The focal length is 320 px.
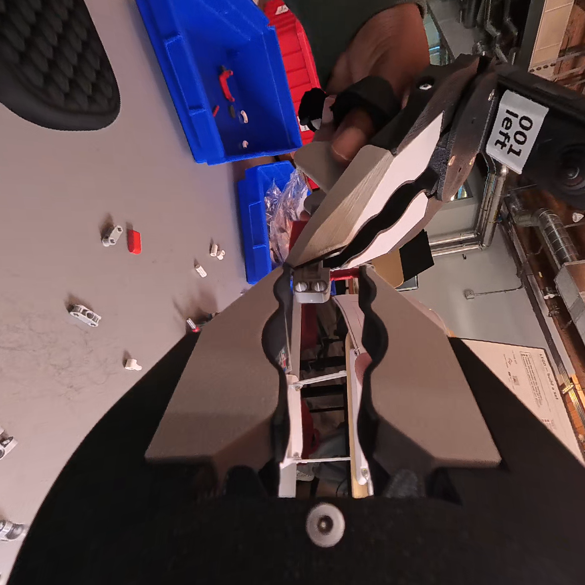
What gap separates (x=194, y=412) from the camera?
7.3 cm

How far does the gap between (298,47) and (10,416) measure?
777mm

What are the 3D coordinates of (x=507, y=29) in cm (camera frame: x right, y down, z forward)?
(289.5, -351.7, 409.2)

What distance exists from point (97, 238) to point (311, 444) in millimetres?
2111

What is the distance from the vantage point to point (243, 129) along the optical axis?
2.128ft

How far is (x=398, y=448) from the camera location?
66mm

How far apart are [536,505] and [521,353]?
738mm

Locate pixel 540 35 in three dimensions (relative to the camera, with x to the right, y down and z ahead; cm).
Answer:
(238.5, -246.0, 289.2)

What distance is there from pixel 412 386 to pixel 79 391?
0.916 feet

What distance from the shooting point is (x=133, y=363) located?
0.311 metres

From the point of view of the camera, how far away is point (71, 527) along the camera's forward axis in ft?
0.184

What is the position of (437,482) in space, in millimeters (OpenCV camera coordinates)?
(29, 37, 60)

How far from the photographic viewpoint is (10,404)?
22.7cm

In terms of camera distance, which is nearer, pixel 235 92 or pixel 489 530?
pixel 489 530

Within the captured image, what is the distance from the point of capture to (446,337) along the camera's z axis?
3.48 inches

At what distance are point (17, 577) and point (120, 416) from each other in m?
0.027

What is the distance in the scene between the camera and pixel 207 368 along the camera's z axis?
85 millimetres

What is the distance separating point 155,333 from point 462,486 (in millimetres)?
344

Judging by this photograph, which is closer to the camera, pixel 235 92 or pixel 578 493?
pixel 578 493

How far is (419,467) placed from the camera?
0.060 m
